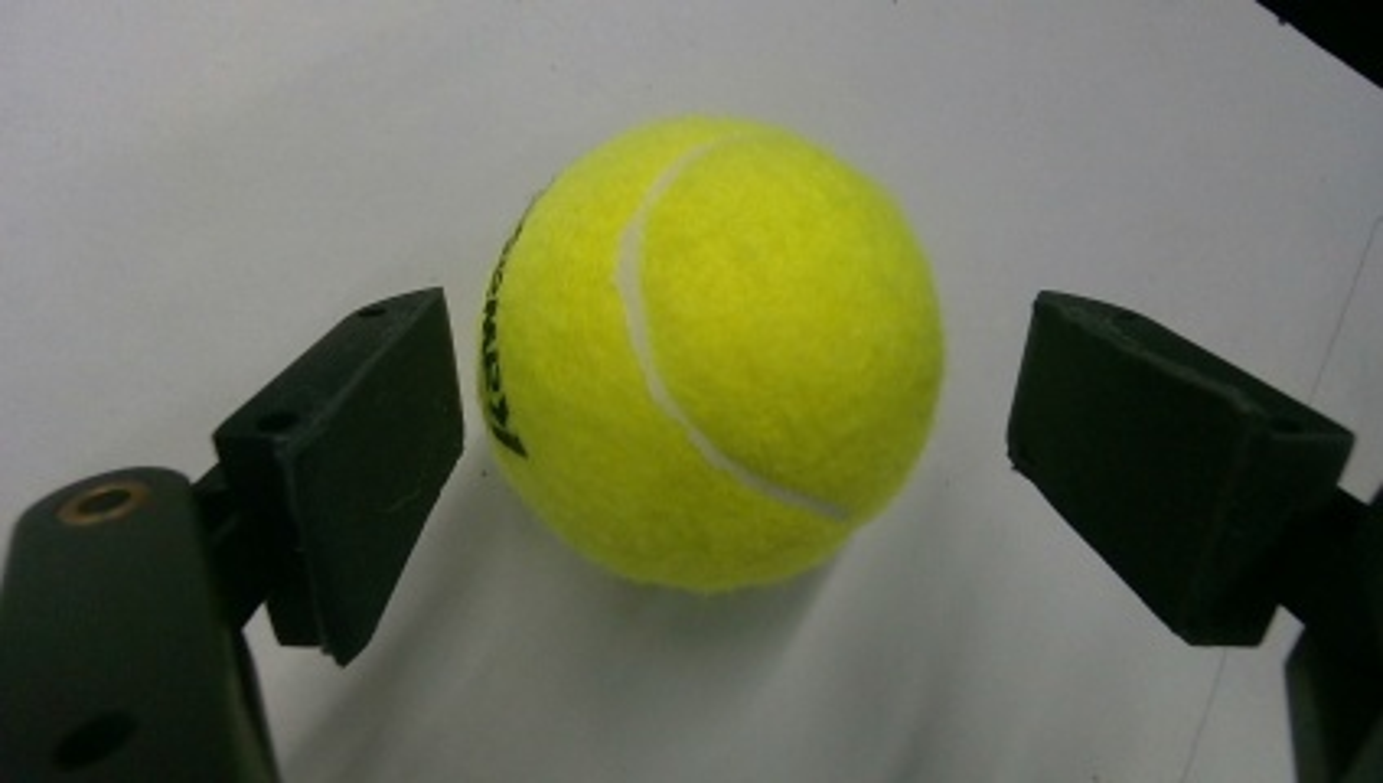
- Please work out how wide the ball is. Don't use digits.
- two inches
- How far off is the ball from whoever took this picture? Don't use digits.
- three inches
